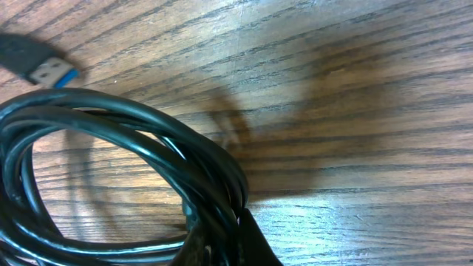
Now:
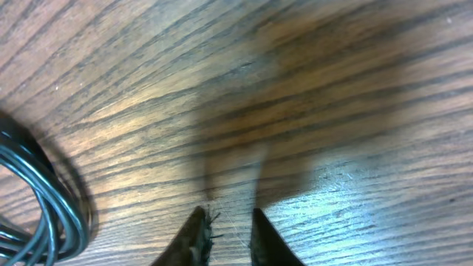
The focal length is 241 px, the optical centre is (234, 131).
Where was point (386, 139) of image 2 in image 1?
[423, 193]
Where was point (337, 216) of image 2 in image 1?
[357, 253]
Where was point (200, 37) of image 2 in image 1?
[273, 66]
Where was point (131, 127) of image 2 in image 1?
hidden
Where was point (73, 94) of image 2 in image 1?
[130, 90]
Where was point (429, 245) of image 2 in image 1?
out of view
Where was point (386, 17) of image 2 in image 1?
[451, 87]
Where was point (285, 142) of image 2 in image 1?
[327, 176]
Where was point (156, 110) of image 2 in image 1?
[209, 122]
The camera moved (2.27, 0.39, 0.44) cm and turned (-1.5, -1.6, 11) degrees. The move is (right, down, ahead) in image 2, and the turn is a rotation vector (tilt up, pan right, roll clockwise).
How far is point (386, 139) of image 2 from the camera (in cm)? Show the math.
In image 1: (423, 193)
Lens distortion: small
Corrected for the turn = (423, 193) rotated by (1.5, 1.6, -11) degrees = (441, 149)
Disparity in x = 441 - 386 = 55 px
Pixels from centre = 441 - 234 = 207 px
Depth = (focal length * move right - pixels from centre * move ahead) / disparity = (241 * 2.27 - 207 * 0.44) / 55 = (547.07 - 91.08) / 55 = 455.99 / 55 = 8.3 cm
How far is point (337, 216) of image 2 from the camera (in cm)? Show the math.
In image 1: (357, 253)
Lens distortion: small
Corrected for the turn = (357, 253) rotated by (1.5, 1.6, -11) degrees = (385, 221)
Disparity in x = 385 - 337 = 48 px
Pixels from centre = 385 - 234 = 151 px
Depth = (focal length * move right - pixels from centre * move ahead) / disparity = (241 * 2.27 - 151 * 0.44) / 48 = (547.07 - 66.44) / 48 = 480.63 / 48 = 10.0 cm
